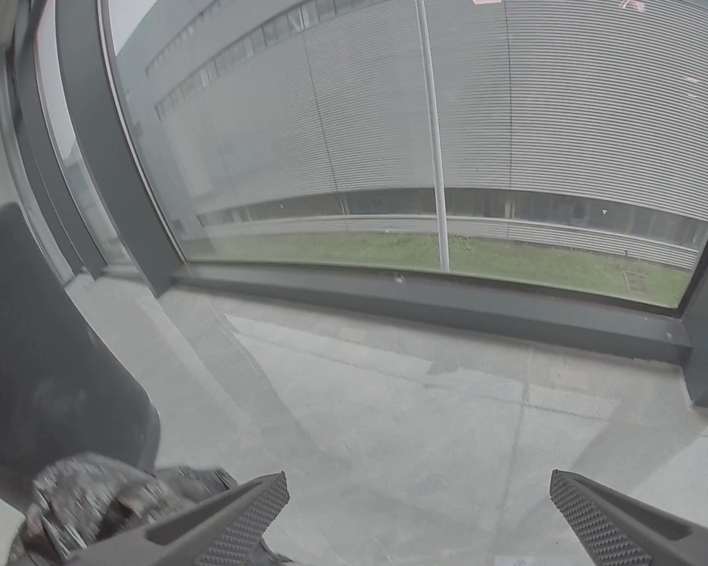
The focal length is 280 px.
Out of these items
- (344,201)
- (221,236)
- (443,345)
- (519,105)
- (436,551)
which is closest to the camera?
(436,551)

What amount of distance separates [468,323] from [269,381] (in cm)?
35.3

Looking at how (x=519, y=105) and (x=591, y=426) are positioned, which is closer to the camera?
(x=591, y=426)

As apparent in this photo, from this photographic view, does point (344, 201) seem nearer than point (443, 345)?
No

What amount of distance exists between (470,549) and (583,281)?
0.426 metres

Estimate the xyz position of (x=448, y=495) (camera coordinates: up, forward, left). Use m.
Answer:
(-0.228, 0.238, -0.095)

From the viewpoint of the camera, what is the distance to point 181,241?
3.220ft

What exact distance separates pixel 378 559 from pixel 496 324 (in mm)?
364

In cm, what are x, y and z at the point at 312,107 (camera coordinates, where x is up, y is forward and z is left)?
(31.2, 48.0, 8.2)

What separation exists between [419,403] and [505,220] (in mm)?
311

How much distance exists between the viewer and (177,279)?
97.3 cm

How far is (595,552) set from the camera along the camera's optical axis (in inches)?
1.41

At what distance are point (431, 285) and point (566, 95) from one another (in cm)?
37.0

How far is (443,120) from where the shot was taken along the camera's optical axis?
0.383 meters

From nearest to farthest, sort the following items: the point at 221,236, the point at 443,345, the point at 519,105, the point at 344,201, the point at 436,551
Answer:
the point at 436,551 → the point at 519,105 → the point at 443,345 → the point at 344,201 → the point at 221,236

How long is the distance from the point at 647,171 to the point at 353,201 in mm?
482

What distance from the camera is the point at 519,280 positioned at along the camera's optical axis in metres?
0.435

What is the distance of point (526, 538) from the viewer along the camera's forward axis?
0.170 m

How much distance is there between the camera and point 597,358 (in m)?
0.315

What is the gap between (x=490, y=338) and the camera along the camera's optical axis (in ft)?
1.363

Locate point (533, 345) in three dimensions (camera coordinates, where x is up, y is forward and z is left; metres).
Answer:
(-0.091, 0.376, -0.280)

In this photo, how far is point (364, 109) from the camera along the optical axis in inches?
17.21

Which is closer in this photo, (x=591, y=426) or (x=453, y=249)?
(x=591, y=426)
